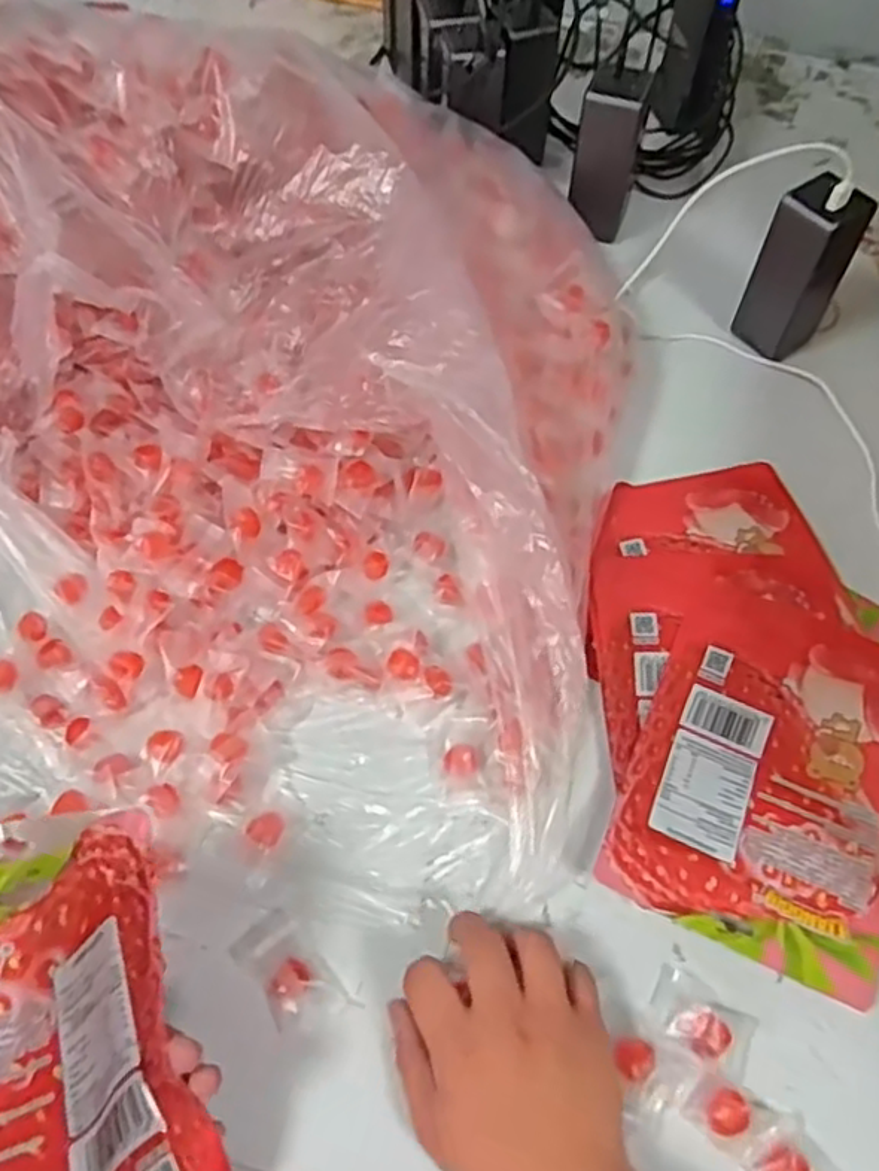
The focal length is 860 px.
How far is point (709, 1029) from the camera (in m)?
0.44
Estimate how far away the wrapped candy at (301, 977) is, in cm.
45.6
